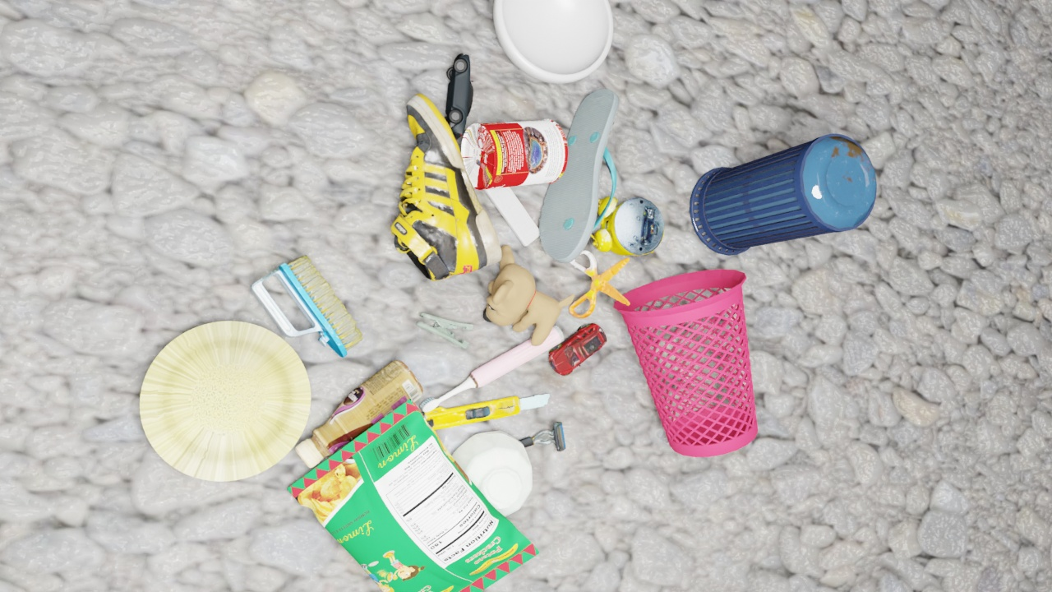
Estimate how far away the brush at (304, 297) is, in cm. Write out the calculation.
Edges: (276, 268), (343, 357)
Actual size across the view ≈ 13.7 cm
Size in pixels = sqrt((343 - 276)^2 + (357 - 268)^2) = 111 px
Focal length ≈ 750 px
Depth = focal length * actual size / size in pixels = 750 * 13.7 / 111 = 92.6 cm
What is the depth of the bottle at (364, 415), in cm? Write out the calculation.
Edges: (300, 458), (415, 375)
Actual size across the view ≈ 17.6 cm
Size in pixels = sqrt((415 - 300)^2 + (458 - 375)^2) = 142 px
Depth = focal length * actual size / size in pixels = 750 * 17.6 / 142 = 93.0 cm
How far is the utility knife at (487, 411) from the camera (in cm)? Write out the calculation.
Edges: (427, 420), (548, 399)
Actual size across the view ≈ 16.8 cm
Size in pixels = sqrt((548 - 427)^2 + (420 - 399)^2) = 123 px
Depth = focal length * actual size / size in pixels = 750 * 16.8 / 123 = 102.4 cm
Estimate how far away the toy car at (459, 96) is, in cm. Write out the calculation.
Edges: (461, 53), (458, 140)
Actual size across the view ≈ 11.7 cm
Size in pixels = sqrt((461 - 458)^2 + (140 - 53)^2) = 87 px
Depth = focal length * actual size / size in pixels = 750 * 11.7 / 87 = 100.9 cm
